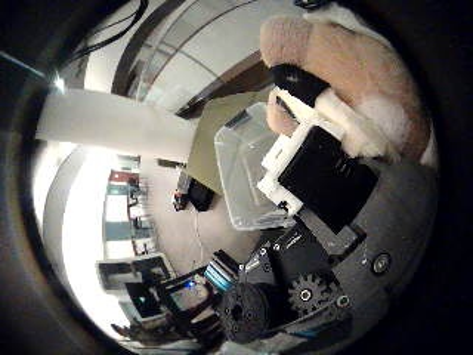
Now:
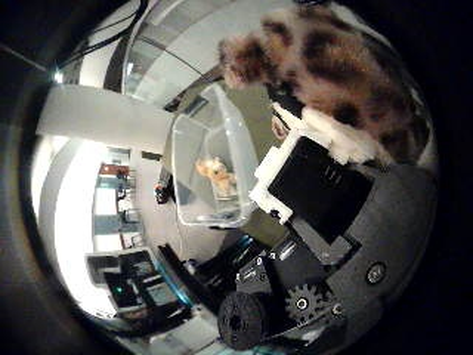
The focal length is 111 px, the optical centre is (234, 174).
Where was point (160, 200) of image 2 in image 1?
[178, 206]
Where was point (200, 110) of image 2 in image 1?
[242, 123]
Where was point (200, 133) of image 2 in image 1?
[237, 144]
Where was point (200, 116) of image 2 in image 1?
[241, 128]
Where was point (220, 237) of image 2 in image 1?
[245, 240]
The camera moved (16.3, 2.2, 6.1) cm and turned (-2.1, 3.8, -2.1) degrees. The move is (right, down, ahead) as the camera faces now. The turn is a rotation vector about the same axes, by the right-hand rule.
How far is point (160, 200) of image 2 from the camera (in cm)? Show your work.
Match in image 1: (178, 206)
Lens distortion: too large to triangulate
Depth ≈ 166.0 cm
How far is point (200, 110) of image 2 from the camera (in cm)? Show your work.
Match in image 1: (242, 123)
Lens distortion: too large to triangulate
Depth ≈ 42.7 cm
